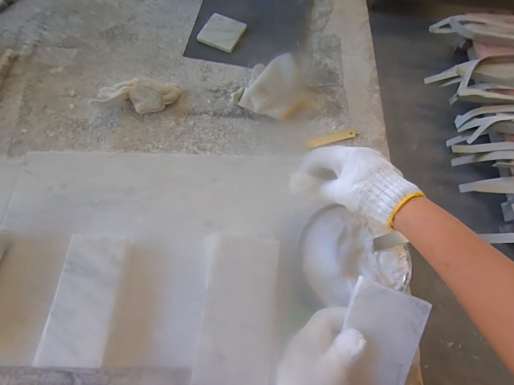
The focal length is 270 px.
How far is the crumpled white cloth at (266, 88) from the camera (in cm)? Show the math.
Edges: (233, 104), (293, 54)
Actual span ≈ 13.8 cm
Apparent span = √((293 - 233)² + (104 - 54)²) = 78 px
Distance = focal length · actual span / apparent span = 270 · 13.8 / 78 = 47.8 cm
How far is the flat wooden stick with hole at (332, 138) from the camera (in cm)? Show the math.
Edges: (305, 145), (357, 131)
Actual span ≈ 9.6 cm
Apparent span = √((357 - 305)² + (145 - 131)²) = 54 px
Distance = focal length · actual span / apparent span = 270 · 9.6 / 54 = 48.0 cm
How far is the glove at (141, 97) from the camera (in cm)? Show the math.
Edges: (90, 102), (180, 90)
Actual span ≈ 16.0 cm
Apparent span = √((180 - 90)² + (102 - 90)²) = 91 px
Distance = focal length · actual span / apparent span = 270 · 16.0 / 91 = 47.5 cm
